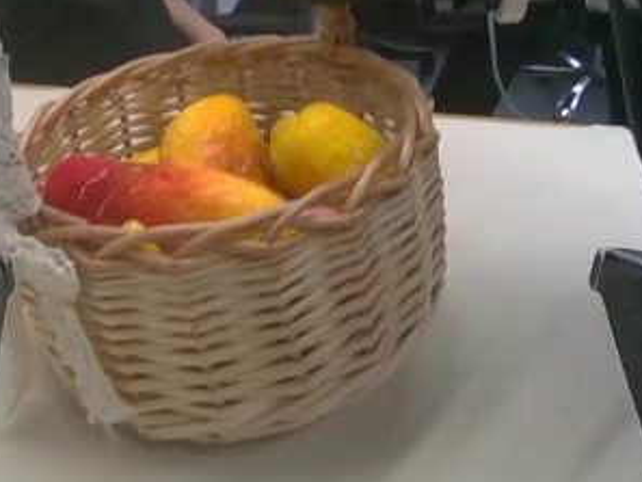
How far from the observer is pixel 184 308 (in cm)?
29.9

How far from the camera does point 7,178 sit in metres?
0.276

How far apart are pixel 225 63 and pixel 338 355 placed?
18.6cm

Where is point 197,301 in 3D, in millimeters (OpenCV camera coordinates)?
(-44, 21, 297)

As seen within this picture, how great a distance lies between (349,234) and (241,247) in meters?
0.042

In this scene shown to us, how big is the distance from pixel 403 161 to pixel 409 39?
93mm

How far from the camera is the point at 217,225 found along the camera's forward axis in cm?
28.5

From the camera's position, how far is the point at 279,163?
385mm

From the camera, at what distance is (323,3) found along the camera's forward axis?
38.7 centimetres

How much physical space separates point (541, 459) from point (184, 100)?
24.8 cm

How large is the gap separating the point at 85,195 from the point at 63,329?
5.9cm

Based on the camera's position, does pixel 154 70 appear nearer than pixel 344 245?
No

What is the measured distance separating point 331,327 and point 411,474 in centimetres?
8.4

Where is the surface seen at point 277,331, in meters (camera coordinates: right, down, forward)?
(-0.017, 0.033, 0.313)

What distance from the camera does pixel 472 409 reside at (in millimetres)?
403

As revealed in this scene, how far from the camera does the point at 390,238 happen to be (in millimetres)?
327

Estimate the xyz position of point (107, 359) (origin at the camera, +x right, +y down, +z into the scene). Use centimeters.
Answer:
(-8.2, 4.5, 32.0)

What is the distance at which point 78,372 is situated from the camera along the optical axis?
0.322 m

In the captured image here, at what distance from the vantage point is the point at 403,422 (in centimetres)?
39.2
